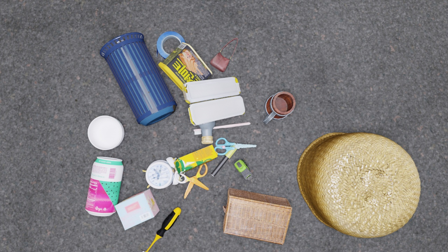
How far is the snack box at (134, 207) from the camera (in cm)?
95.8
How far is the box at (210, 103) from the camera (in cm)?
95.9
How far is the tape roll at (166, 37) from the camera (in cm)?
102.6
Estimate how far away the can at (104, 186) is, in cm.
96.3
